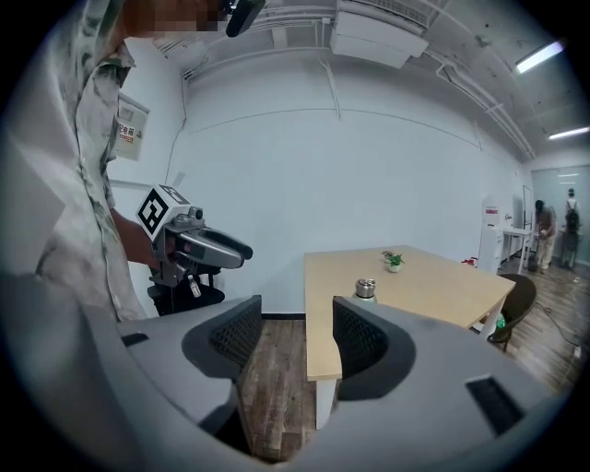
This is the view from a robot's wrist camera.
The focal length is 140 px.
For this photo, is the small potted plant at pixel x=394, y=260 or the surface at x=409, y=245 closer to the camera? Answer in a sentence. Looking at the small potted plant at pixel x=394, y=260 and the surface at x=409, y=245, the camera sits closer to the small potted plant at pixel x=394, y=260.
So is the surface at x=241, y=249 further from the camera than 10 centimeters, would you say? Yes.
